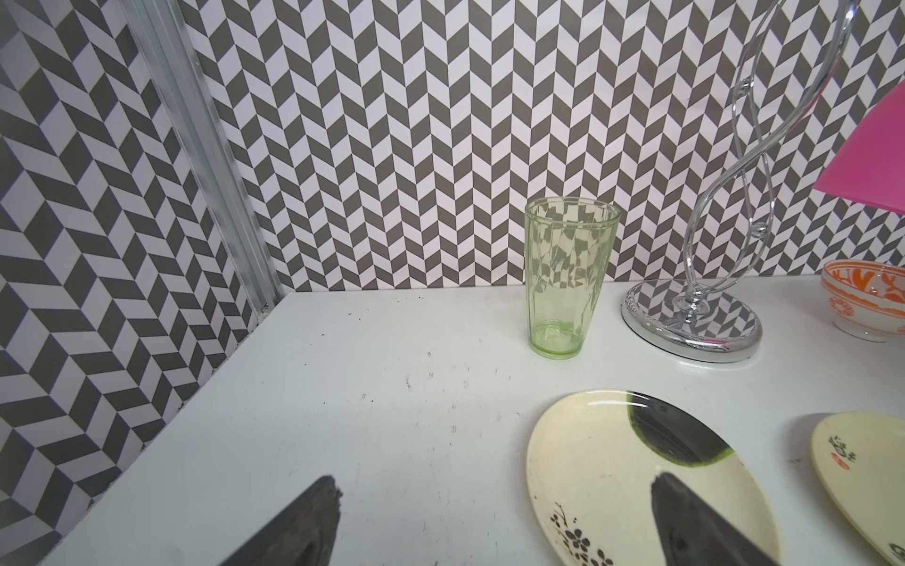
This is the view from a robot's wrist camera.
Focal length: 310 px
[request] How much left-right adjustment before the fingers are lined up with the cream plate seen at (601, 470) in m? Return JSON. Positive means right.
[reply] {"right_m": 0.089}
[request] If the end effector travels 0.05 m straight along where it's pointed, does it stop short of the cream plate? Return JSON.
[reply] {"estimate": true}
